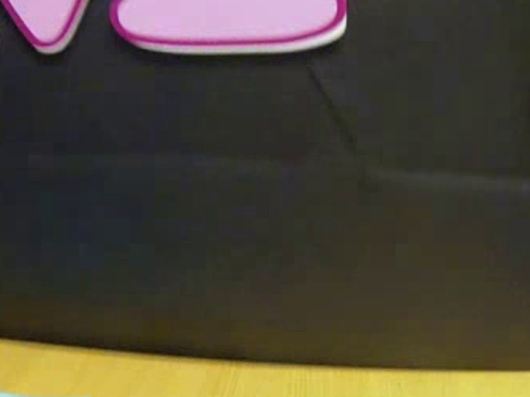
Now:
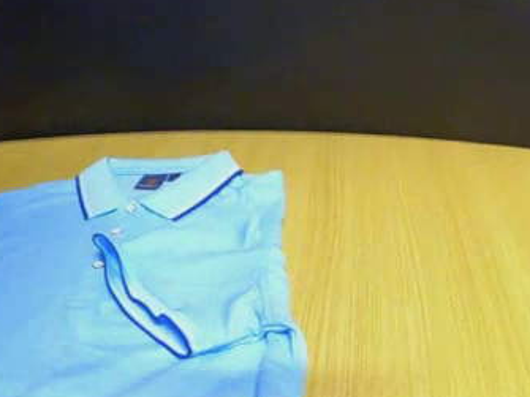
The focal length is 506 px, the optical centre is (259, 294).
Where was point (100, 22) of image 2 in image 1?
out of view
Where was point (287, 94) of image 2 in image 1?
[161, 316]
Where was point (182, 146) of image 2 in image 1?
[48, 378]
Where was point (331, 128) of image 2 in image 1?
[219, 354]
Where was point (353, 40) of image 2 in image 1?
[234, 256]
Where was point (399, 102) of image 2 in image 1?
[300, 326]
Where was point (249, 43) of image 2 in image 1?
[108, 258]
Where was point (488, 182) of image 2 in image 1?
out of view
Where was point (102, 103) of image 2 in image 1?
out of view
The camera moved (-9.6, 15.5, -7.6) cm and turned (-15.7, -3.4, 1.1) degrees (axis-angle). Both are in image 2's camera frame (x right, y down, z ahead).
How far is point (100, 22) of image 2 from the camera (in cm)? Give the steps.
Same point in image 1: out of view, so can't triangulate
Depth ≈ 45.4 cm
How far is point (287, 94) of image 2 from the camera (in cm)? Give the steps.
Same point in image 1: (161, 316)
Lens distortion: too large to triangulate
Depth ≈ 53.5 cm
